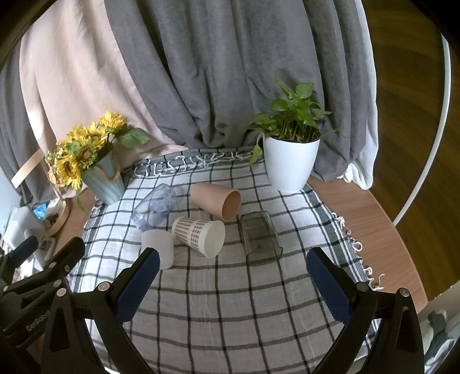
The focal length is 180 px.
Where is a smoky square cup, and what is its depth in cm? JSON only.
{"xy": [260, 238], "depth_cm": 35.7}
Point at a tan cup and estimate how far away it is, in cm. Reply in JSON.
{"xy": [215, 200], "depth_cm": 36.4}
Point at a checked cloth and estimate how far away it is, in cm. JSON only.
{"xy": [230, 302], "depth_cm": 26.6}
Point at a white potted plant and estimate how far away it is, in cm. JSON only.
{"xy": [290, 163], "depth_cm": 37.2}
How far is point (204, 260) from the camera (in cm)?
33.0
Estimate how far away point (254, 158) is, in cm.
38.1
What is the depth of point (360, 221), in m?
0.353
